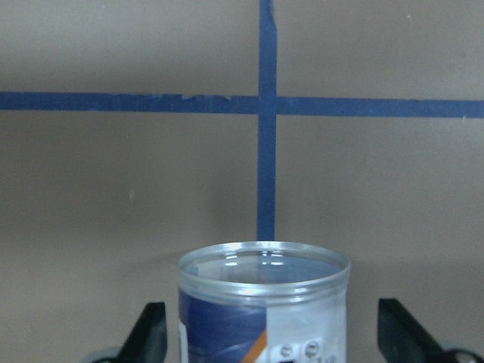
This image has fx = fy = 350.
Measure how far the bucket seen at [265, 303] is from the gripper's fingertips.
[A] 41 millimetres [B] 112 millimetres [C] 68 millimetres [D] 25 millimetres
[A] 41 millimetres
